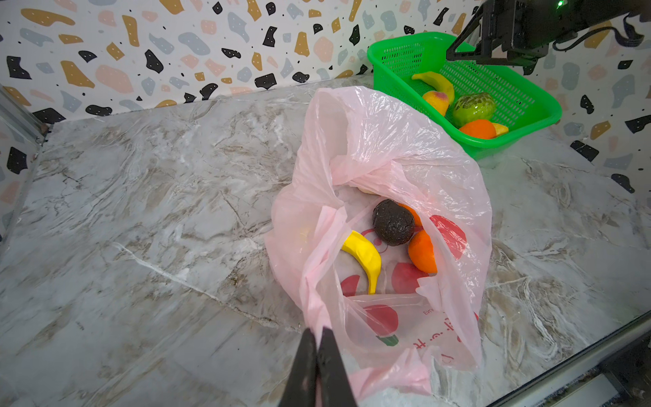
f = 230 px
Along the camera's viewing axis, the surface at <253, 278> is 34.6 centimetres out.
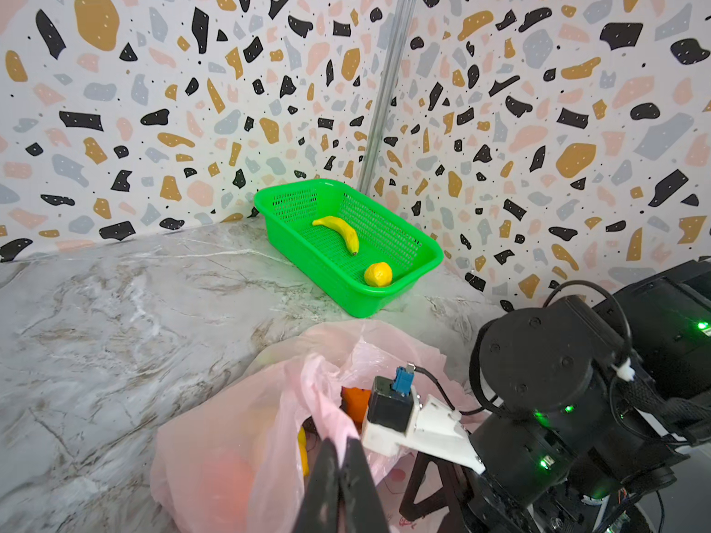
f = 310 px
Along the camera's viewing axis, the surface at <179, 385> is 40.3 centimetres out.
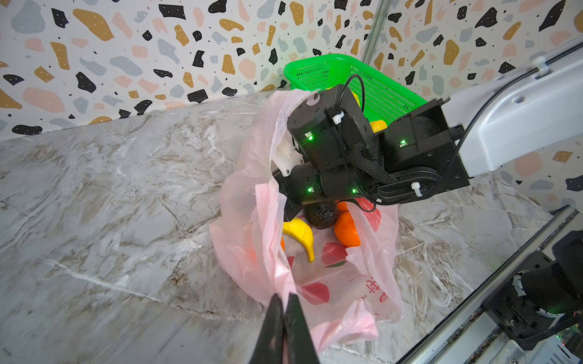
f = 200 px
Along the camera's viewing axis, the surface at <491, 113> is 15.6 centimetres out.
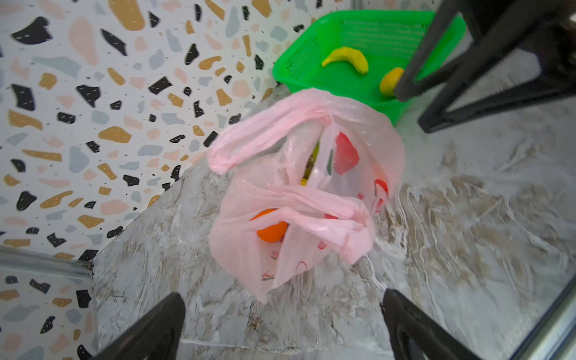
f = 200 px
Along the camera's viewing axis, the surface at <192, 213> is 54.1 centimetres out.
